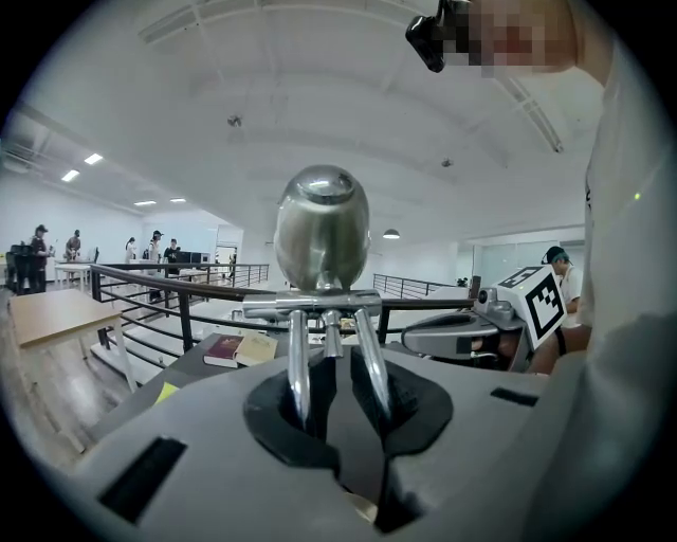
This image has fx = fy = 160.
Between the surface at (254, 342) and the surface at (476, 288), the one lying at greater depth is the surface at (476, 288).
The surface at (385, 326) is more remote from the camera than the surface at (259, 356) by 0.496m.
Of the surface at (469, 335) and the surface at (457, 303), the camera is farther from the surface at (457, 303).
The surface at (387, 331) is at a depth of 1.078m.
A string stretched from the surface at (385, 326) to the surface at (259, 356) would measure 0.827m.
